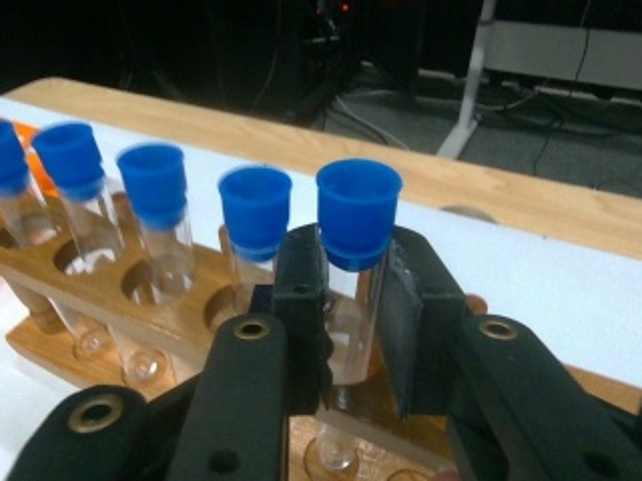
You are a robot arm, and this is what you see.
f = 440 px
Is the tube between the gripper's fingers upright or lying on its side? The tube between the fingers is upright.
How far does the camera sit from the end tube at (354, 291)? roughly 7.9 cm
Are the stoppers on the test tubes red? No, the stoppers are blue.
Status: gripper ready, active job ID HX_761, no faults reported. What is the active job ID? HX_761
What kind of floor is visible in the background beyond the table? Grey, carpet-like floor
